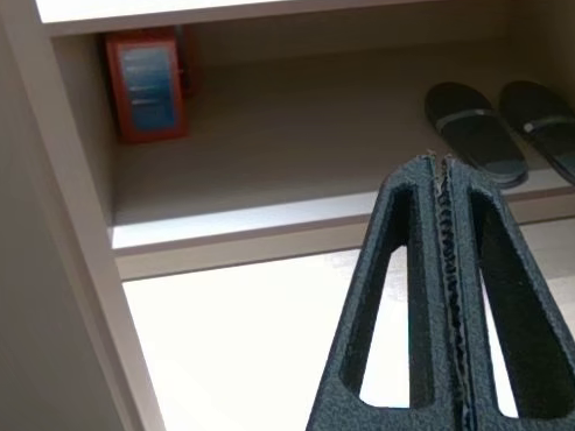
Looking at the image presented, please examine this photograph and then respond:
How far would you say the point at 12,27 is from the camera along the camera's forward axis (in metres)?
0.48

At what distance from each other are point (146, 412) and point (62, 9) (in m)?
0.50

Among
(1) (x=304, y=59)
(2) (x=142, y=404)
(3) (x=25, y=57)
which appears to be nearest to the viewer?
(3) (x=25, y=57)

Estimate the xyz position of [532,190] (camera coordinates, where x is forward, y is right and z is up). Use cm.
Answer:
(117.8, 39.4, 4.0)

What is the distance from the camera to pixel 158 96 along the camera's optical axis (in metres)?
1.30

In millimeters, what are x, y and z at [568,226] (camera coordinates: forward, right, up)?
(1199, 463, -19)

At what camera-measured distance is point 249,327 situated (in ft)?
3.51

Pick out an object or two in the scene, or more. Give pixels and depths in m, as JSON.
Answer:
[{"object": "slippers", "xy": [551, 132], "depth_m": 1.228}]

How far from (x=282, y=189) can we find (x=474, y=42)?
53.9 centimetres

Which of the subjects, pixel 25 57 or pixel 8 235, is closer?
pixel 25 57

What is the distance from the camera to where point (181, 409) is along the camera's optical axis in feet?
3.24

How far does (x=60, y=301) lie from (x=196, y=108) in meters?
0.81

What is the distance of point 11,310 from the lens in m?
0.64

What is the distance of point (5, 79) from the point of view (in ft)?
1.64

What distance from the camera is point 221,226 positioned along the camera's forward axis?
1.18 m

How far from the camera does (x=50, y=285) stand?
616 mm

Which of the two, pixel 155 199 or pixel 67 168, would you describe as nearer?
pixel 67 168

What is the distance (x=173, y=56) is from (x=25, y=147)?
2.426 feet
